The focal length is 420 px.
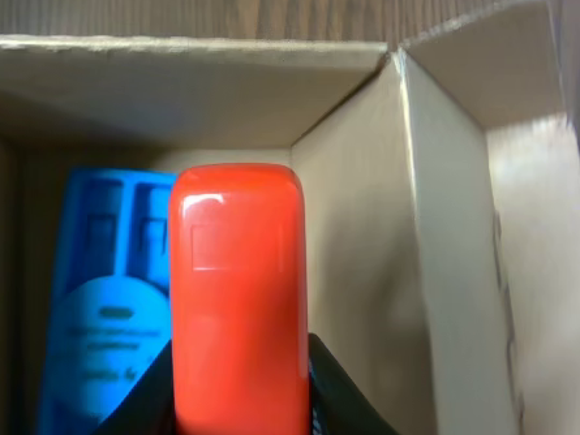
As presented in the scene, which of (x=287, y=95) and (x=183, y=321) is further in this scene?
(x=287, y=95)

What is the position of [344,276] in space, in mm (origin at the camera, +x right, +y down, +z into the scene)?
(21, 24, 171)

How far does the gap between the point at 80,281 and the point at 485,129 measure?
21.5 cm

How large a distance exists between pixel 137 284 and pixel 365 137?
0.345 feet

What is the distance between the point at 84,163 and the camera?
0.618 feet

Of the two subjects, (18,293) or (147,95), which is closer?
(147,95)

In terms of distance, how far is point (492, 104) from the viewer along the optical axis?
0.196 m

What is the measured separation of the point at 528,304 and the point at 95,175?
0.223 metres

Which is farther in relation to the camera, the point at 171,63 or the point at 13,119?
the point at 13,119

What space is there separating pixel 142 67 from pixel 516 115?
183mm

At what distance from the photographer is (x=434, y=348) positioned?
126mm

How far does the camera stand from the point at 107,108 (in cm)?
13.8

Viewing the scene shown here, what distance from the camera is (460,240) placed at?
0.162m

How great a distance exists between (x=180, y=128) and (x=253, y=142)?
42 mm

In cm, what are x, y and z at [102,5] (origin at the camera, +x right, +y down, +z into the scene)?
(-9.3, -10.5, 19.9)

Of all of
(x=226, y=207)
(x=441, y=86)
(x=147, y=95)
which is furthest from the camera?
(x=441, y=86)

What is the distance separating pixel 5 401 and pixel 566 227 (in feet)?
0.874

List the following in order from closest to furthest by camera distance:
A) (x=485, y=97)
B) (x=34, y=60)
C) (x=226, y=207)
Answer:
(x=226, y=207), (x=34, y=60), (x=485, y=97)

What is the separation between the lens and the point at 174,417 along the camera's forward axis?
0.063m

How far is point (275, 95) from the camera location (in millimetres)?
141

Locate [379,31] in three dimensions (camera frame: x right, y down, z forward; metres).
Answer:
(0.050, -0.105, 0.243)

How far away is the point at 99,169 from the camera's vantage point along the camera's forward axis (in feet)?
0.580

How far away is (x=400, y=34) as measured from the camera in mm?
247
